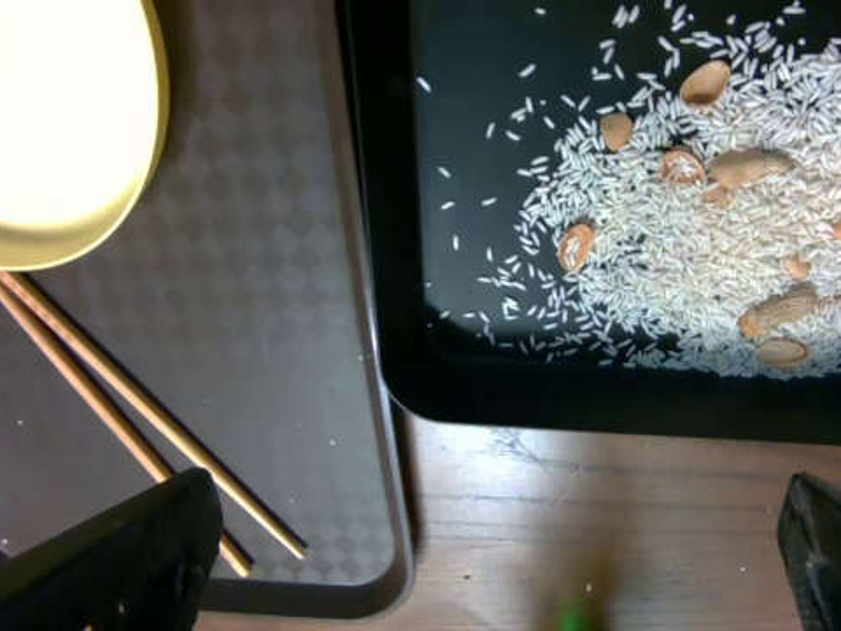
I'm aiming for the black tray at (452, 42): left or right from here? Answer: Left
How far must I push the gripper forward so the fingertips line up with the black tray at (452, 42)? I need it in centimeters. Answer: ~16.9 centimeters
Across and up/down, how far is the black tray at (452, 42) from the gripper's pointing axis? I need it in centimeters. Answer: Left: 1.6 centimeters, then up: 7.5 centimeters
